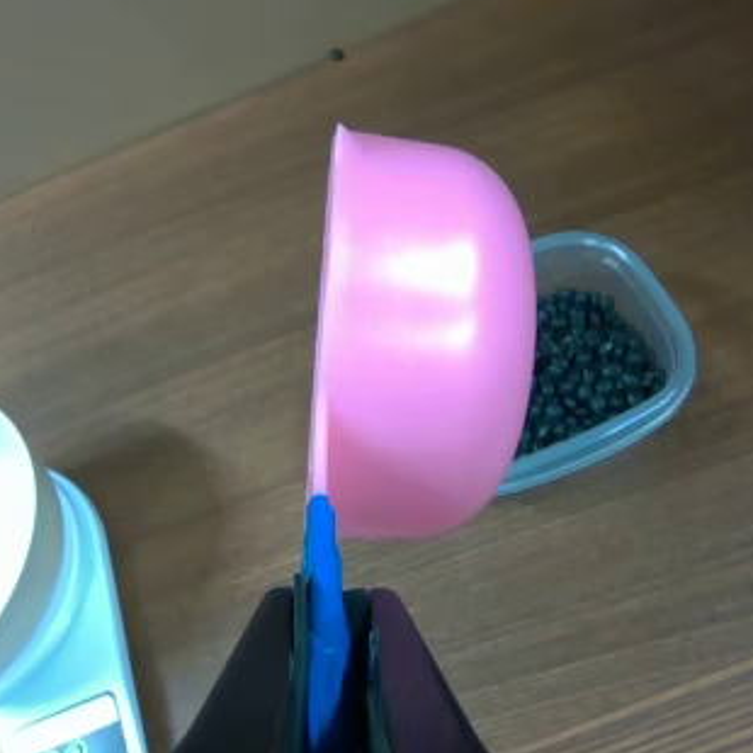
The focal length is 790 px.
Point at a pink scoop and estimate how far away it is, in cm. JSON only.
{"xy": [426, 336], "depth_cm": 10.8}
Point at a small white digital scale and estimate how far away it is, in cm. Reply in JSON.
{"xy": [54, 727], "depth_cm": 40.4}
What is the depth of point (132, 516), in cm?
47.8
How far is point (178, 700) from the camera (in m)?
0.42
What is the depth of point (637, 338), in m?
0.41
